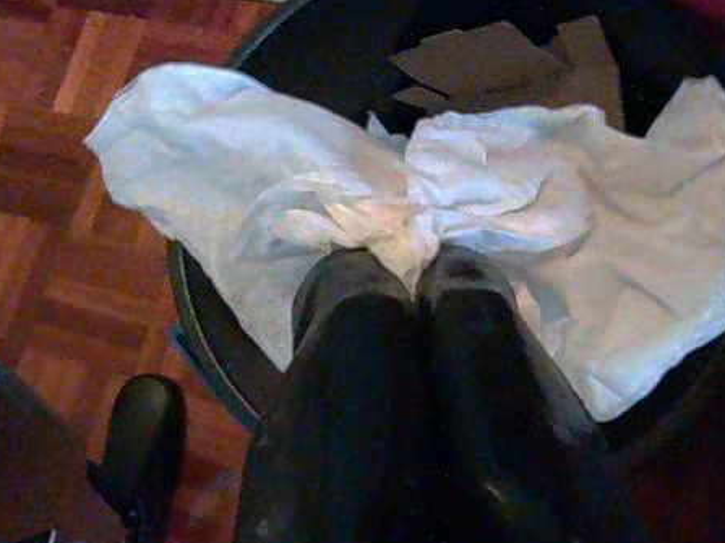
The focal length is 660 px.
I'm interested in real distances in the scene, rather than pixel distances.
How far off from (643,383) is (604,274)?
0.78 inches

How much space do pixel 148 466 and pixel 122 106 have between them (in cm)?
50.4

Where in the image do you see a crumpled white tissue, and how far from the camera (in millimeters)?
(560, 232), 106 millimeters

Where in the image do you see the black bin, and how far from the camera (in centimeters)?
(227,355), 32.0 centimeters

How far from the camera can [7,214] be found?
69.2cm

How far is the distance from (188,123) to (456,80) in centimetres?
32.5

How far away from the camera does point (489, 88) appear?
1.348ft

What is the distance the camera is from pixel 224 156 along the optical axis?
0.114 m

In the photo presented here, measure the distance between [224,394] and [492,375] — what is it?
0.266 meters

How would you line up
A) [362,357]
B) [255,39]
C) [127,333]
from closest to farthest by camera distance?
[362,357] → [255,39] → [127,333]

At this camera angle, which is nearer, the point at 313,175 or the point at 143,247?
the point at 313,175

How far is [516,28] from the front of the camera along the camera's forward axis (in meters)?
0.368

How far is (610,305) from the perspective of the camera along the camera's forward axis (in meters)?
0.113

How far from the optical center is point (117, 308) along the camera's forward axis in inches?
25.41

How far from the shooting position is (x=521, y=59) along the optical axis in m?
0.381

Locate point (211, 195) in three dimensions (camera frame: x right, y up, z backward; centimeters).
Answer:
(-2.7, 1.4, -11.8)

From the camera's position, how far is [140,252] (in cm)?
65.2

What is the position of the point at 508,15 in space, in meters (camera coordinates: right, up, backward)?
(0.083, 0.147, -0.364)

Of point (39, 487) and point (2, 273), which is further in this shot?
point (2, 273)
